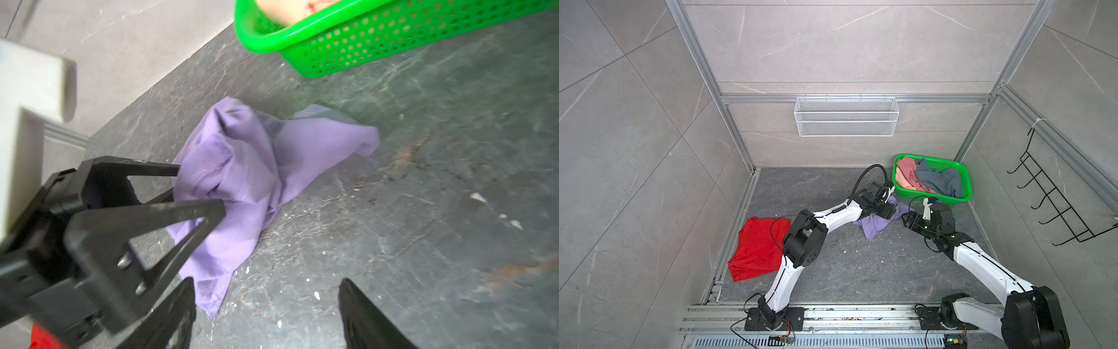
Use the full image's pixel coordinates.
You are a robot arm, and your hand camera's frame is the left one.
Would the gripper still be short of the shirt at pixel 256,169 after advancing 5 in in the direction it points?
no
